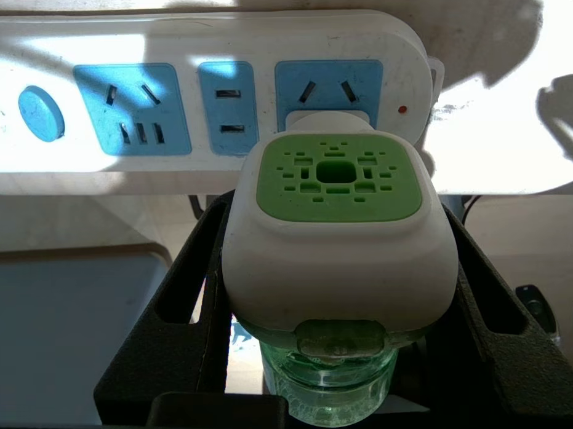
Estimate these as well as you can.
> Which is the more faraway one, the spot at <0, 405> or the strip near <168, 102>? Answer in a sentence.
Between the spot at <0, 405> and the strip near <168, 102>, the more distant from the lens is the spot at <0, 405>.
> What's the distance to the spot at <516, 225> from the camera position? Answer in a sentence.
Measured from the camera, the spot at <516, 225> is 1171 mm away.
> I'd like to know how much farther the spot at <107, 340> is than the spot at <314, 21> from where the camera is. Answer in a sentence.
Behind the spot at <314, 21>, at a greater camera distance, sits the spot at <107, 340>, by 931 mm.
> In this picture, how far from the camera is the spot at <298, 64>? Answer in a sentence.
The camera sees the spot at <298, 64> at a depth of 123 mm.
